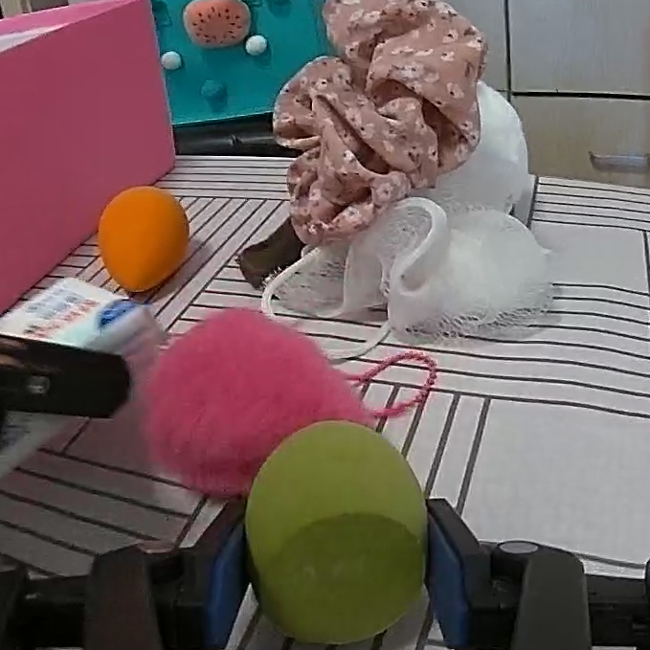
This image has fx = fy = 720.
**Moving the green egg-shaped sponge toward the teal bag located at (224, 70): is that a move to the left or to the right in this view?**
Left.

**I need to know whether the green egg-shaped sponge is narrow enough for fingers that open to 0.8 inches. Is it?**
Nope.

**Suppose the teal bag located at (224, 70) doesn't move. Would the green egg-shaped sponge have to travel farther from the camera or closer to the camera to reach it?**
Farther.

**With respect to the teal bag located at (224, 70), does the green egg-shaped sponge appear down or up in the frame?**
Down.

